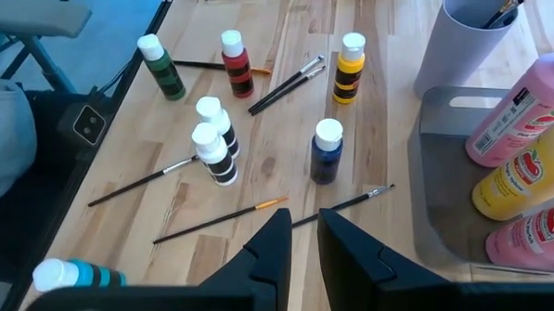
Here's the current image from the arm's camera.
the purple cup at x=462, y=43 in-plane fingertip correction (millimeters) ... right by 187 and up by 68
the yellow-labelled bottle at x=530, y=180 lateral position vs fingertips (millimeters) ... right by 211
gripper lateral delta to the small white-capped bottle at x=212, y=152 (millimeters) ... left by 82
the yellow-labelled bottle at x=530, y=180 approach depth from the jaw tips (millimeters) ... 147
forward gap from the fingertips along the gripper's pointing direction to the small white-capped bottle at x=212, y=152 (millimeters) ... 208
